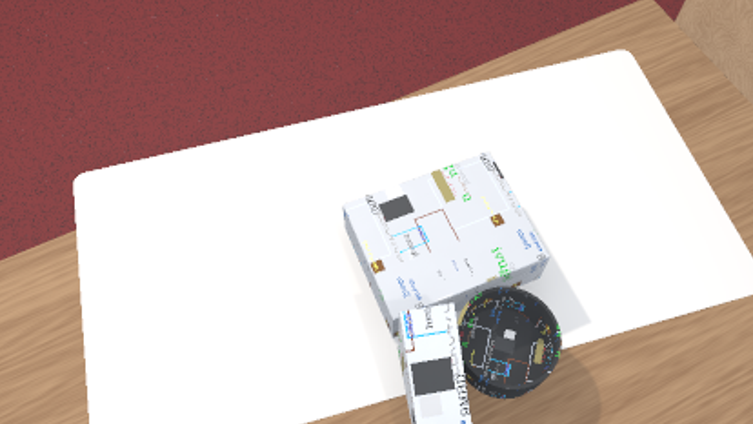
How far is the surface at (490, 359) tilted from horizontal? 0°.
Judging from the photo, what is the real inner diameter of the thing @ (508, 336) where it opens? 8.8cm.
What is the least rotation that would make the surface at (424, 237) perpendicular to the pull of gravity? 0°.
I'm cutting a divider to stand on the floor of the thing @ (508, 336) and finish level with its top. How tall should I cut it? 4.3cm.
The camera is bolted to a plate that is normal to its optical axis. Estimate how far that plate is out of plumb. 63°.
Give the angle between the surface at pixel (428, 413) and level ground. 32°.
